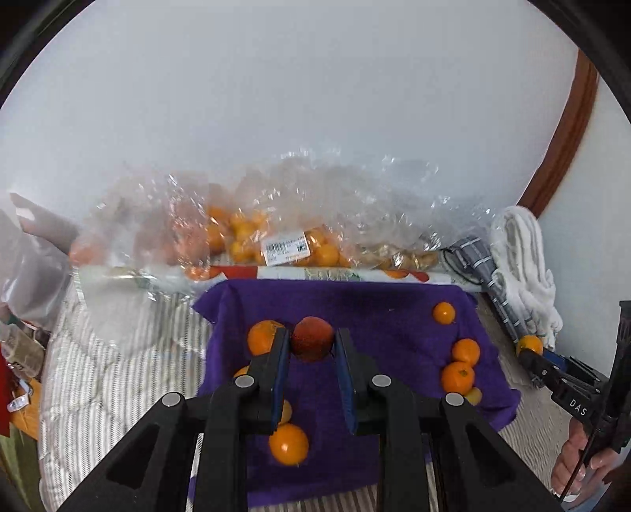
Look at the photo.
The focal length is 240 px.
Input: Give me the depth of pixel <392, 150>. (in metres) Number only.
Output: 0.324
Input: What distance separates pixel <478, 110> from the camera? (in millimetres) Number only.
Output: 272
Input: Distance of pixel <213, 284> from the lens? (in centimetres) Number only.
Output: 24.1
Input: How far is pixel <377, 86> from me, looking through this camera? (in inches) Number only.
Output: 9.6
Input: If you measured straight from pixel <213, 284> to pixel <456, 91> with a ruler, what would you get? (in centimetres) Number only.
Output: 44.2
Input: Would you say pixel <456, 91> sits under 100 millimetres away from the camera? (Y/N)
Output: N
